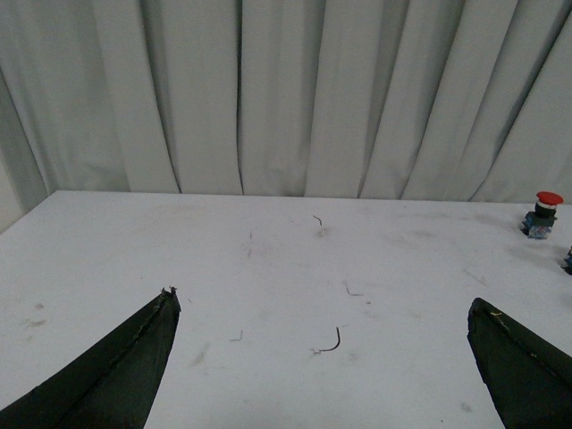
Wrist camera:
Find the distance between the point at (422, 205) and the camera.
27.6 inches.
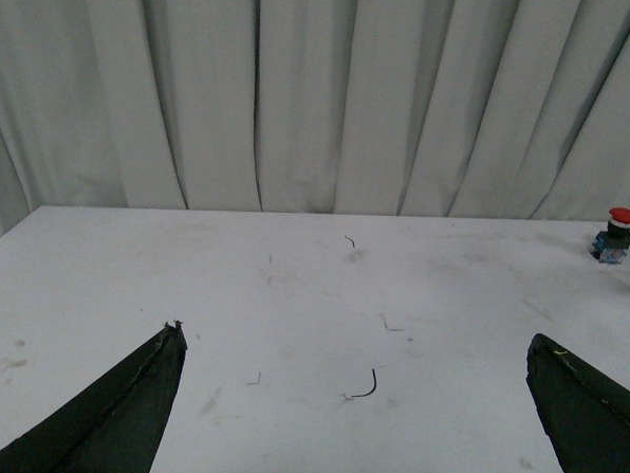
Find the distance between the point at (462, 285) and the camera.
21.8 inches.
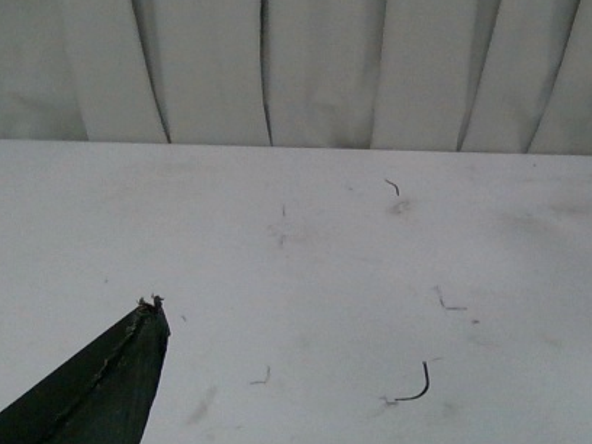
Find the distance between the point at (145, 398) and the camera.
3.8 inches.
